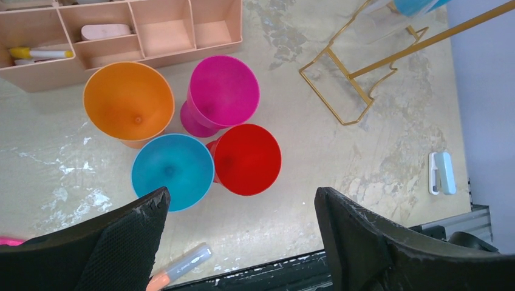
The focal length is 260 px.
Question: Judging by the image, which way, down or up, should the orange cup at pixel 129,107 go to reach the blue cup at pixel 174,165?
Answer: down

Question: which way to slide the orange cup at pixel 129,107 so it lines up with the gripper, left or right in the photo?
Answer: right

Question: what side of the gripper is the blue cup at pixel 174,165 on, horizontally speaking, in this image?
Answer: left

